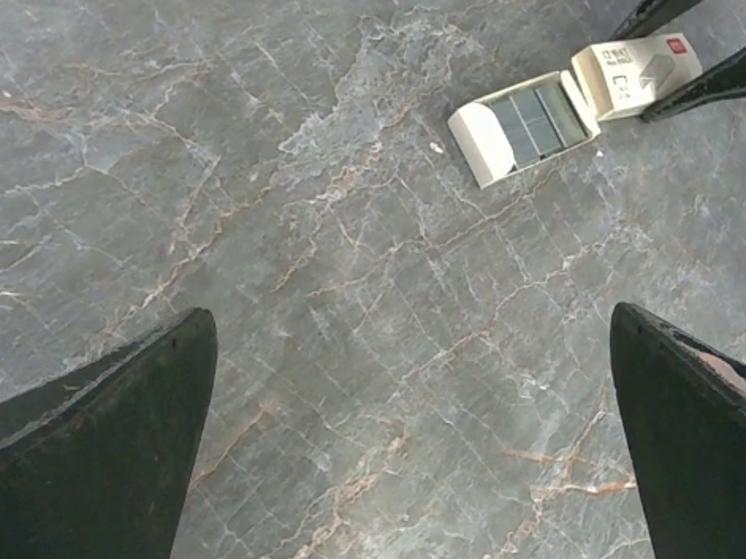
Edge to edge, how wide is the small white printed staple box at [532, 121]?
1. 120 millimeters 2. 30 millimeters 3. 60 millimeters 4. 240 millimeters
2. 30 millimeters
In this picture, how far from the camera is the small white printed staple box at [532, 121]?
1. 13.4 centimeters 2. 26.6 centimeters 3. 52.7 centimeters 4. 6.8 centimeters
2. 26.6 centimeters
